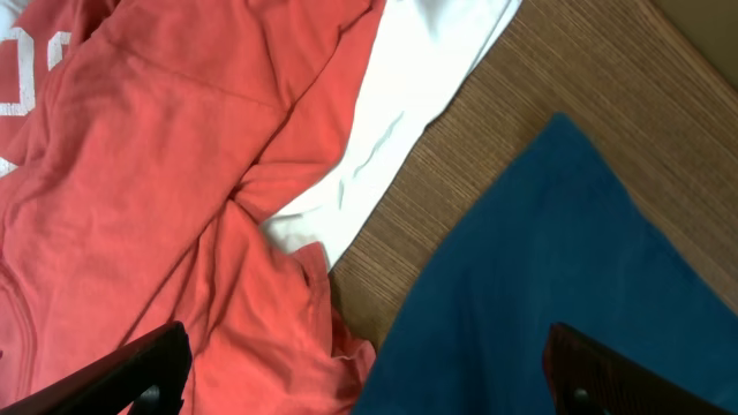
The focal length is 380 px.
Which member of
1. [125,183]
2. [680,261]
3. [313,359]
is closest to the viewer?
[125,183]

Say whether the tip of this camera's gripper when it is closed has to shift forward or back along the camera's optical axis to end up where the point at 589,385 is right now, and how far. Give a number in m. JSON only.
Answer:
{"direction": "back", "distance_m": 0.019}

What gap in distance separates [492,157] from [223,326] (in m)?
0.21

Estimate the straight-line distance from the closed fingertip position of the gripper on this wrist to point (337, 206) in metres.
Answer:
0.16

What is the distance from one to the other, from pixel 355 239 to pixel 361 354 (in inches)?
3.08

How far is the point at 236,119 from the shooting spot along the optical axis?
227 millimetres

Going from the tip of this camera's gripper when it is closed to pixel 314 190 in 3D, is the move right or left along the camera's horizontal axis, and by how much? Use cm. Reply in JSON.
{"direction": "left", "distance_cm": 3.4}

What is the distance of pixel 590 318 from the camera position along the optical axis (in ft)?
0.88

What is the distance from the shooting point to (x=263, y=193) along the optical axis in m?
0.23

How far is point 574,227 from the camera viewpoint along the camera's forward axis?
266 millimetres

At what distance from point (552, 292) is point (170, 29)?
30.4cm

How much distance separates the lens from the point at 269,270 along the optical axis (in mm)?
223

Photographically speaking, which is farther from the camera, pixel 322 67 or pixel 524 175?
pixel 524 175

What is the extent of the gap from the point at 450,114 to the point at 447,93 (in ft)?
0.05

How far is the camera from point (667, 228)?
0.887 feet

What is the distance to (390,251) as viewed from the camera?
10.16 inches

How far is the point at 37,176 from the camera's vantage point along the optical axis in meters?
0.22

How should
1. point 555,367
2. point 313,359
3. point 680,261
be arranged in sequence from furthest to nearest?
point 680,261, point 313,359, point 555,367

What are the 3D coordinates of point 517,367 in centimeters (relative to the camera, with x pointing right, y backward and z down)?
(10.6, -26.5, 11.3)

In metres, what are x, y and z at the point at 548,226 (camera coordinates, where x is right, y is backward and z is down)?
(0.127, -0.264, 0.013)

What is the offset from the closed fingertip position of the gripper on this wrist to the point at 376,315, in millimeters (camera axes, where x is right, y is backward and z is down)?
(6, -164, 40)

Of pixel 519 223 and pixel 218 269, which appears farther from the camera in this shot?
pixel 519 223

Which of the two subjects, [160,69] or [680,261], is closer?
[160,69]

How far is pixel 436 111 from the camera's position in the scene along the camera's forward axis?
0.818ft

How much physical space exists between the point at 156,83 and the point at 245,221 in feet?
0.32

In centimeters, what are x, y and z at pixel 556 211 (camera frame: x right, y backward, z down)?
(13.3, -26.4, 0.2)

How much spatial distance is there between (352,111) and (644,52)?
0.703ft
